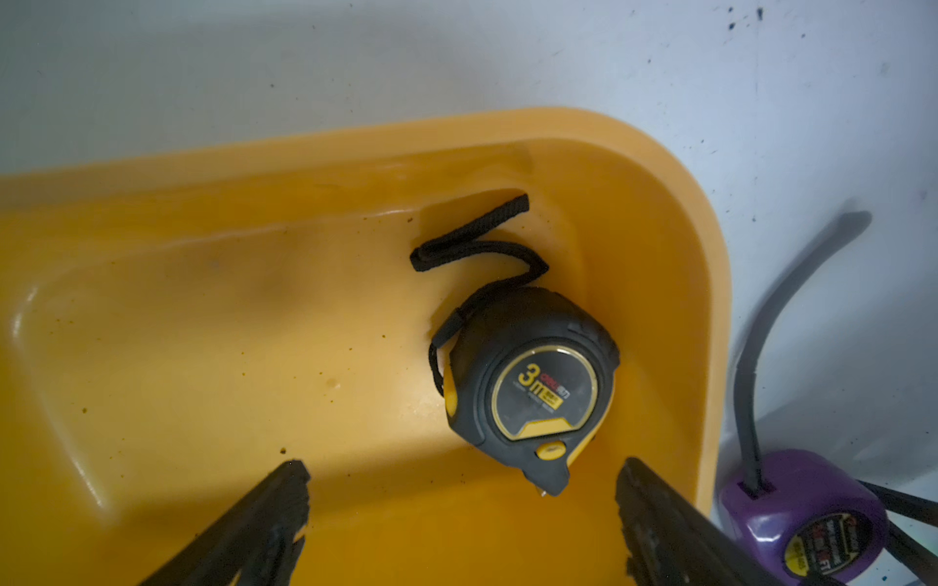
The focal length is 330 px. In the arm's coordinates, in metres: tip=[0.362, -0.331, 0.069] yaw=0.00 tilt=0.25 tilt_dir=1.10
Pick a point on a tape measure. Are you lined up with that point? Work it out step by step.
Tape measure: at (532, 391)
Going straight down, the gripper lands at: (456, 421)
Gap right in the picture: about 0.027 m
Gap up in the picture: about 0.011 m
Picture right, in the arm's axes = (cos(yaw), sin(yaw)) = (cos(0.00), sin(0.00)) = (1.000, 0.000)
Picture up, in the arm's axes = (-sin(yaw), cos(yaw)) = (0.000, 1.000)
Move = gap right * picture right + gap up * picture up = 0.027 * (1.000, 0.000) + 0.011 * (0.000, 1.000) = (0.027, 0.011) m
Goal = tip + move = (0.362, -0.331) + (0.027, 0.011) = (0.389, -0.320) m
Length of the move = sqrt(0.027^2 + 0.011^2) = 0.029 m
Lined up (within 0.02 m)? 0.029 >= 0.02, so no
